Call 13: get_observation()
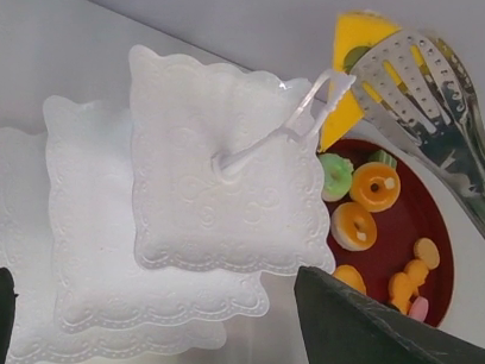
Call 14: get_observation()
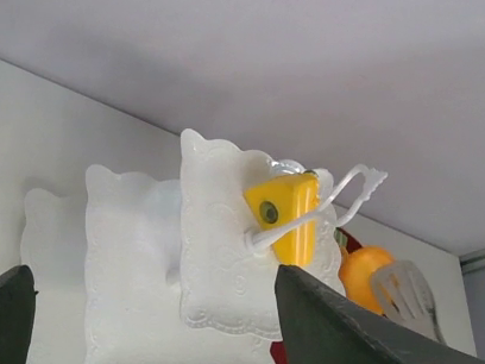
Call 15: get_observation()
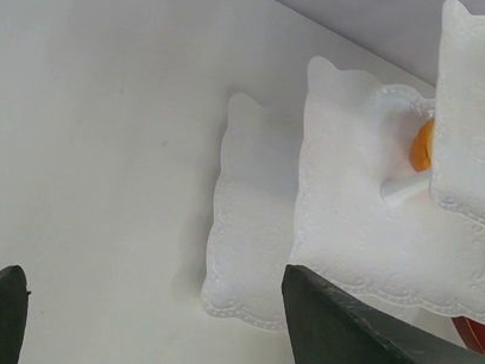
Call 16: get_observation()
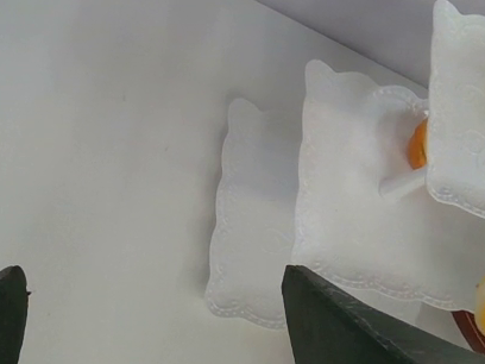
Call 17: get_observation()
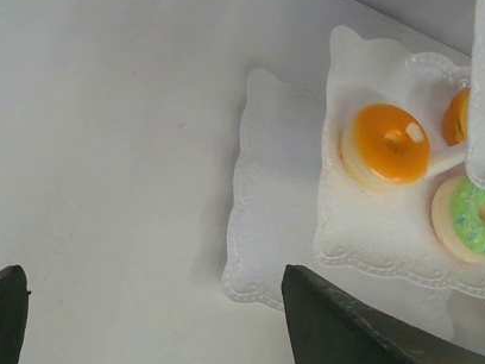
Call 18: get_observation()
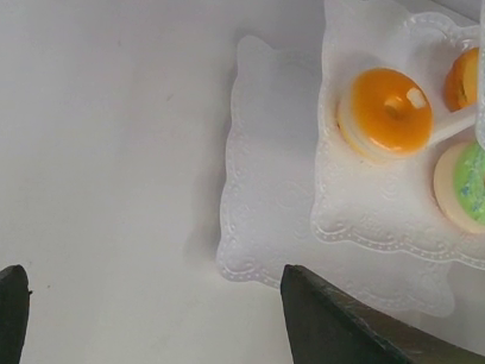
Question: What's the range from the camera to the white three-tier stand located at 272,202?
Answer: 498 mm.

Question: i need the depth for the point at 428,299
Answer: 525 mm.

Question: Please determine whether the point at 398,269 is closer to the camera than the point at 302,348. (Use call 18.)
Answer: No.

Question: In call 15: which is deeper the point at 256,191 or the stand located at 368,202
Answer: The point at 256,191.

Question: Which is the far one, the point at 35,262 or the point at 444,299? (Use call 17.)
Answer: The point at 444,299.

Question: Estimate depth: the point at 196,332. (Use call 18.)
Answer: 442 mm.

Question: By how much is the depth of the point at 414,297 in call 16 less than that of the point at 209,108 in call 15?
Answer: 139 mm.

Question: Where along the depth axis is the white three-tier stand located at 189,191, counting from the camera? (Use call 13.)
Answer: 328 mm.

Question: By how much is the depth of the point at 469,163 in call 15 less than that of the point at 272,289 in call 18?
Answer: 150 mm.

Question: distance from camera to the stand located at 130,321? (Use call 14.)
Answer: 425 mm.

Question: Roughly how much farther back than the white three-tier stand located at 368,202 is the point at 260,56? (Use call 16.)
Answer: 189 mm.

